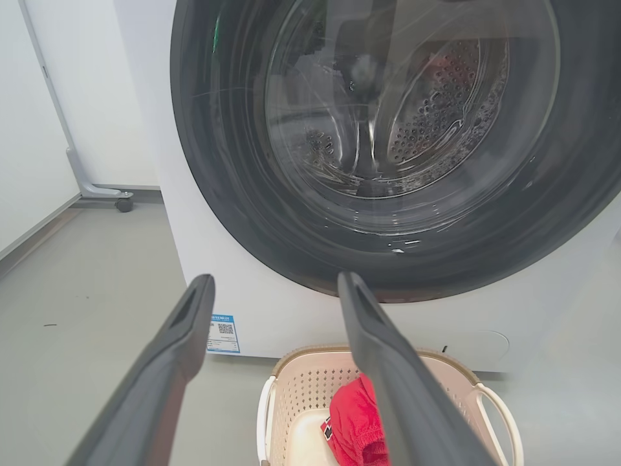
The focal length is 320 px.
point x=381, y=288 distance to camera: 428 mm.
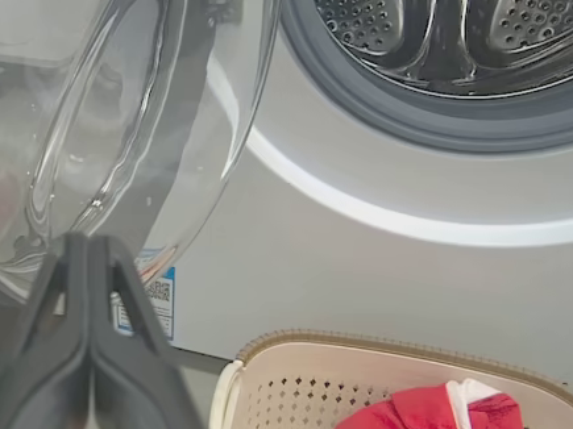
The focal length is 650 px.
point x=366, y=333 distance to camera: 622 mm.
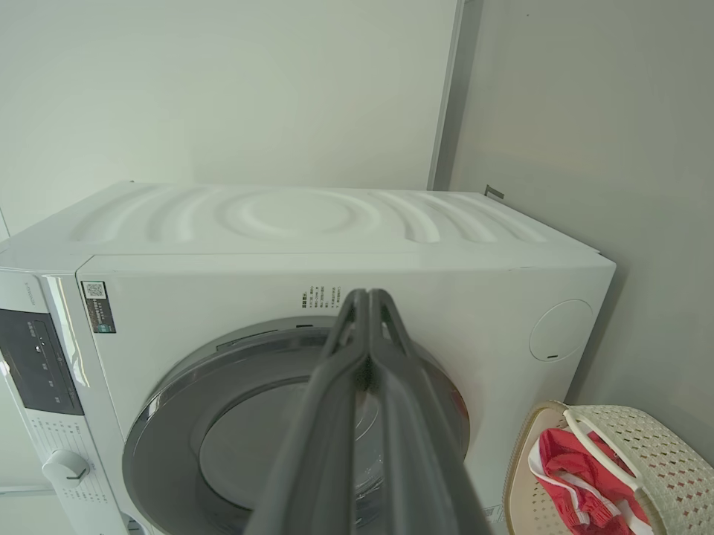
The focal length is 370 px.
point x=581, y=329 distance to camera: 495 mm.
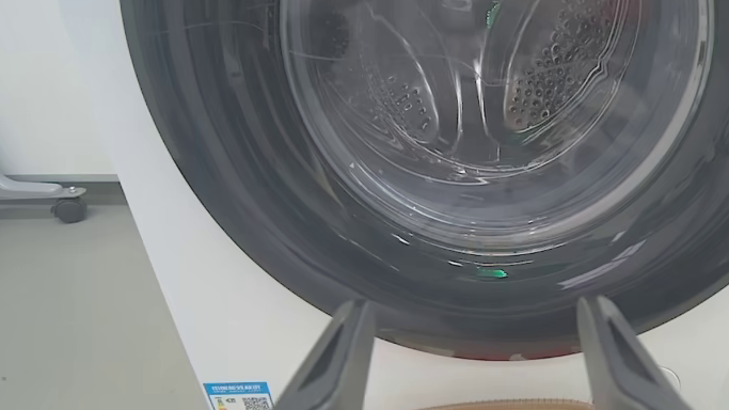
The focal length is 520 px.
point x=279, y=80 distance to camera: 424 mm.
